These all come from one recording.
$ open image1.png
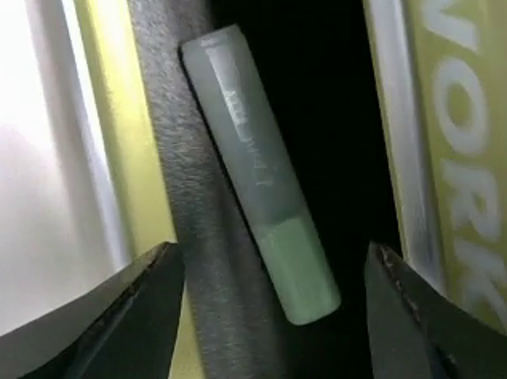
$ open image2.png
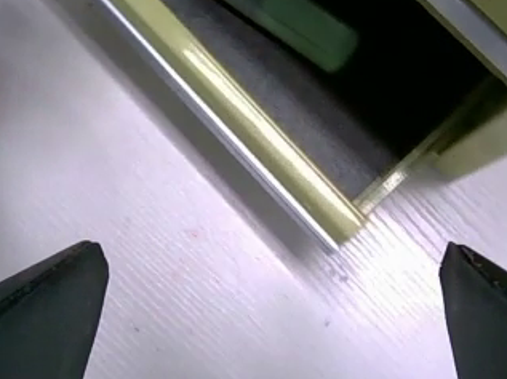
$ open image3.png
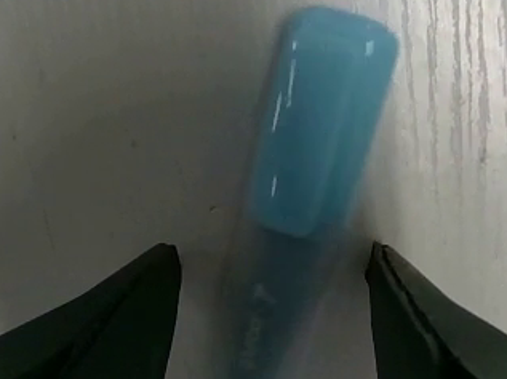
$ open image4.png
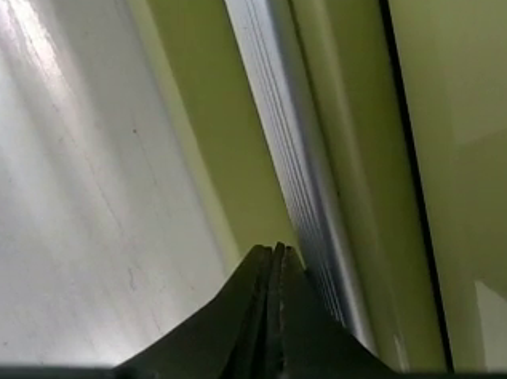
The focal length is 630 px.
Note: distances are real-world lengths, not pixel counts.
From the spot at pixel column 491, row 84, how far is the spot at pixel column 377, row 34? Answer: 1 inch
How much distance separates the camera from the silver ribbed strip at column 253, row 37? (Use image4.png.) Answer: 4 inches
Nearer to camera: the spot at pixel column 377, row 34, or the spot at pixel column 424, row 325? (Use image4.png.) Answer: the spot at pixel column 377, row 34
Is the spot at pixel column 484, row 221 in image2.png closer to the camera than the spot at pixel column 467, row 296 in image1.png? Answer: no
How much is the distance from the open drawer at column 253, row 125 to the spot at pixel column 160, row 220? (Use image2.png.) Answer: 4 inches
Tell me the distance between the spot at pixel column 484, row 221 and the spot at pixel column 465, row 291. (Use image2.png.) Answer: 7 inches
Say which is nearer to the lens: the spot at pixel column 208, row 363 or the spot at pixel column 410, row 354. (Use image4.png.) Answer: the spot at pixel column 208, row 363
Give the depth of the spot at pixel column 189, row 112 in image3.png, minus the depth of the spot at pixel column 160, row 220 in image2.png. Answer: -7 inches
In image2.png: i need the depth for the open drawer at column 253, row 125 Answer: 9 inches
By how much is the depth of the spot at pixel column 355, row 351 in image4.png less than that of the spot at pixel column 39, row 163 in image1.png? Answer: 6 inches
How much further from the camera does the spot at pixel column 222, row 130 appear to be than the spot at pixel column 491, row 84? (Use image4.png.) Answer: 3 inches
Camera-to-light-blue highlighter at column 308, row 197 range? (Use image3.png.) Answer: 5 inches
